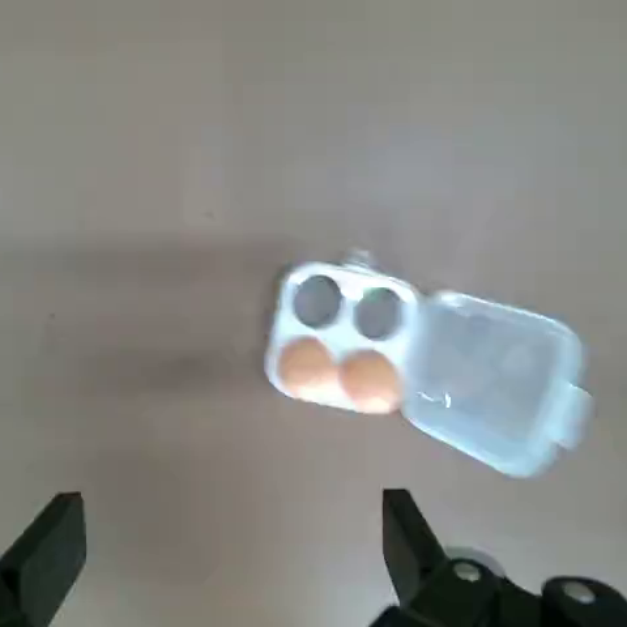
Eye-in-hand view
fingertips to the egg @ (370,379) along approach axis (cm): 20
left or right the egg @ (370,379): right
